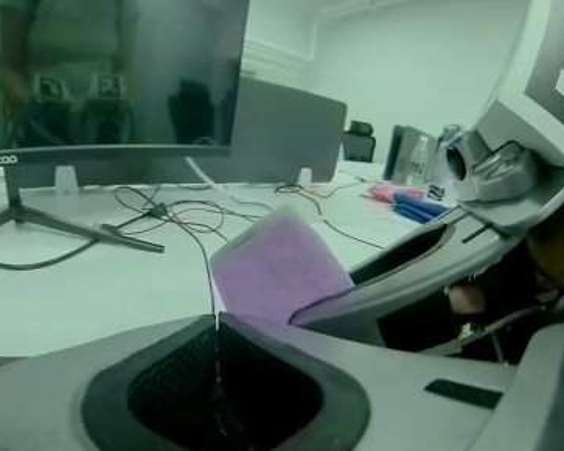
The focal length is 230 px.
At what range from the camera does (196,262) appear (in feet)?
0.824

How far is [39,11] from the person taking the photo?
0.278 ft

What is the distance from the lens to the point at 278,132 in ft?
1.770

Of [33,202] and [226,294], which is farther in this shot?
[33,202]

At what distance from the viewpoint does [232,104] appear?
1.049 feet

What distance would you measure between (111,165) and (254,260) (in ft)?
1.305

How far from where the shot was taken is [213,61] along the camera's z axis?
0.866ft

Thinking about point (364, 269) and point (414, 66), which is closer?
point (364, 269)

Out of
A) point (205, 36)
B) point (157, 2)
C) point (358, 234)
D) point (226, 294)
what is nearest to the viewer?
point (226, 294)

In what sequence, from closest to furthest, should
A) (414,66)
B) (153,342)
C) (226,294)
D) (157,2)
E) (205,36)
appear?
1. (153,342)
2. (226,294)
3. (157,2)
4. (205,36)
5. (414,66)

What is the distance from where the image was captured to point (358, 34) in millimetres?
2836

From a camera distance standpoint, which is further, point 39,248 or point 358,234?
point 358,234

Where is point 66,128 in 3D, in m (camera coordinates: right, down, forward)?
(-0.212, -0.097, 0.158)

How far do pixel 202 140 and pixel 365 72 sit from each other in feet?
11.618

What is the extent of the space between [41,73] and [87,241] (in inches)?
7.69

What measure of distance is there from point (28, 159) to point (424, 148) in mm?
1195

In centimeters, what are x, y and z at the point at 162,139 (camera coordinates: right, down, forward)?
(-14.6, -10.9, 25.4)

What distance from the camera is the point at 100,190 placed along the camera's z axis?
0.352 metres

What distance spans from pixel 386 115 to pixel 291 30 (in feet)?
6.290

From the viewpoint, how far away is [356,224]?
47.7 centimetres

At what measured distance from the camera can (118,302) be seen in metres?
0.166

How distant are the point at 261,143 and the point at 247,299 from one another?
46.0 cm

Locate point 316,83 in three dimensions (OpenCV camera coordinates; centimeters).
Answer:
(64.8, -223.0, 346.3)
